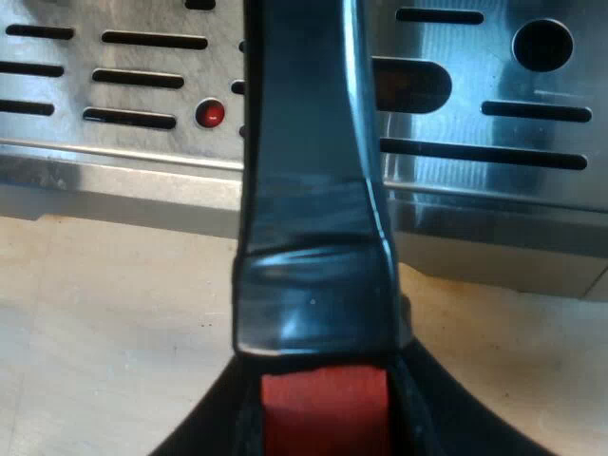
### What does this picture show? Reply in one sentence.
A shiny black handle-like object with a red part below it is seen close up, in front of a slotted metal panel and a pale, worn surface.

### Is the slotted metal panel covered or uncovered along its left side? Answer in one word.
Uncovered

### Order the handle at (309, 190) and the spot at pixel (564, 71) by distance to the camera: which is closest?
The handle at (309, 190)

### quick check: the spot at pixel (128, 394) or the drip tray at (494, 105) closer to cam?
The drip tray at (494, 105)

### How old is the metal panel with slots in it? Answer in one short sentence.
The photo doesn't show how old the panel is, so I can't tell.

